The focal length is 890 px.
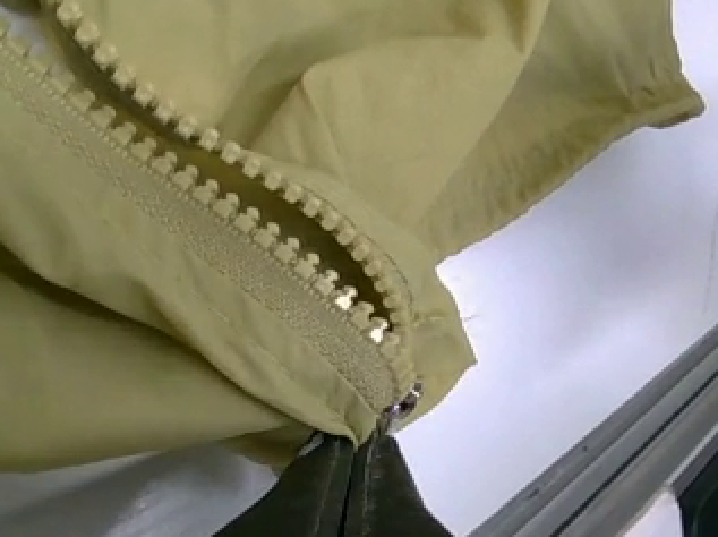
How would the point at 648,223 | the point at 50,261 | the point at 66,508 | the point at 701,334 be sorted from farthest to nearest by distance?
the point at 701,334 → the point at 648,223 → the point at 66,508 → the point at 50,261

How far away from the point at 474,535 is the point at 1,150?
16.2 centimetres

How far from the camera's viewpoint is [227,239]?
12.9 cm

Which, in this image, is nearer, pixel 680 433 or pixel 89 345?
pixel 89 345

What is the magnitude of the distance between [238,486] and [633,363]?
18.2cm

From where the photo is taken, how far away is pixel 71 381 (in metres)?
0.118

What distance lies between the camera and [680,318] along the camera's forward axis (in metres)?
0.339

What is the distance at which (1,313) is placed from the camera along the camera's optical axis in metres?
0.116

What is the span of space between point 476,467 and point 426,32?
10.7 centimetres

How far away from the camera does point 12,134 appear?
11.4cm

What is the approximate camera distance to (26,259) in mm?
116

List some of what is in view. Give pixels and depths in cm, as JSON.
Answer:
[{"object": "zipper", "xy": [177, 130], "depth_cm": 13.6}]

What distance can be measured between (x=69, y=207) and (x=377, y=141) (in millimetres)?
67

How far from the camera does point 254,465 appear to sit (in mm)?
164

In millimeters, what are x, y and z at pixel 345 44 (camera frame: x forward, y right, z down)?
(183, -3, -44)

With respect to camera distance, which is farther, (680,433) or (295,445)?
(680,433)

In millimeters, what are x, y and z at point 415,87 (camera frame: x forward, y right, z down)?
(174, 11, -34)

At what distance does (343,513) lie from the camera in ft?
0.336
